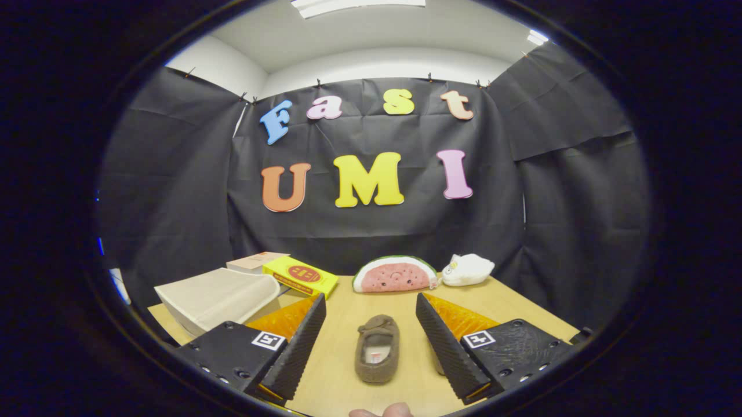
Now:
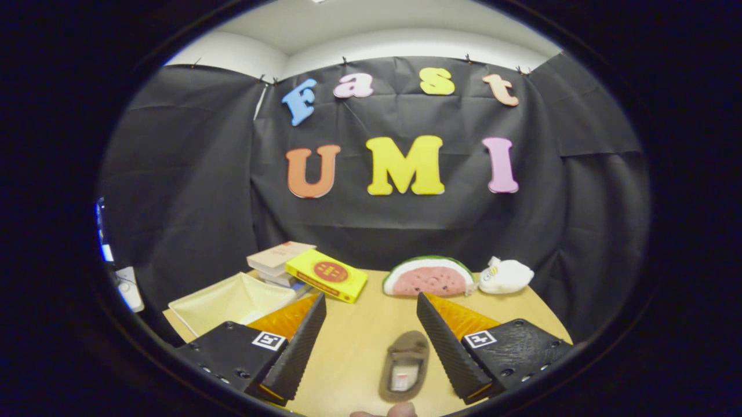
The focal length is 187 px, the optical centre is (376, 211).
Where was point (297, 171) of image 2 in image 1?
[271, 187]
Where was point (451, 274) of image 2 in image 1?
[414, 269]
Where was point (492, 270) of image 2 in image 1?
[452, 265]
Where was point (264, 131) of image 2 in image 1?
[242, 148]
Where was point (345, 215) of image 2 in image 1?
[315, 226]
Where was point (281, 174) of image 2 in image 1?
[256, 190]
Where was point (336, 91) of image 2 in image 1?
[309, 113]
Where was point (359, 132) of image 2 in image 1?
[327, 151]
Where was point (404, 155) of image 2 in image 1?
[367, 171]
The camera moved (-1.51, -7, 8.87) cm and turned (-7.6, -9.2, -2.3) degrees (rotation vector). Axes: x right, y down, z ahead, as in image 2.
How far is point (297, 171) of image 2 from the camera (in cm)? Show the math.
Match in image 1: (271, 187)
Lens distortion: too large to triangulate
Depth ≈ 94.2 cm
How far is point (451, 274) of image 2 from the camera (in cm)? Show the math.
Match in image 1: (414, 269)
Lens distortion: too large to triangulate
Depth ≈ 51.5 cm
